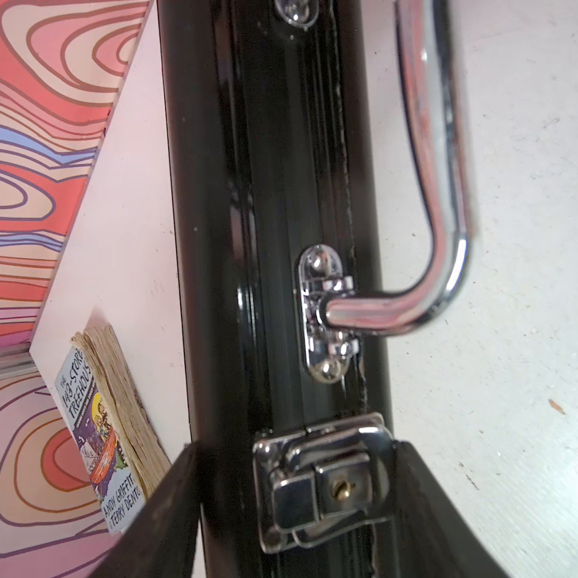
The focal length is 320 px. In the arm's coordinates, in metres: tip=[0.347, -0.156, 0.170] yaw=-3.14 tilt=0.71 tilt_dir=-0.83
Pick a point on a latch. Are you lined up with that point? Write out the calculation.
Latch: at (323, 468)
Where the gripper would land if it went straight down: (285, 467)
Error right in the image: about 0.017 m
Error up in the image: about 0.009 m
Image right, in the arm's axes = (cos(yaw), sin(yaw)) = (cos(-3.14), sin(-3.14)) = (-1.000, -0.002)
Image up, in the arm's axes = (-sin(yaw), cos(yaw)) = (0.002, -1.000)
Move = error right * image right + error up * image up = 0.017 * (-1.000, -0.002) + 0.009 * (0.002, -1.000) = (-0.017, -0.009) m
Target = tip + move = (0.347, -0.156) + (-0.017, -0.009) = (0.330, -0.165) m
Length of the move = sqrt((-0.017)^2 + (-0.009)^2) = 0.019 m
Lined up (within 0.02 m)? 0.019 < 0.02, so yes
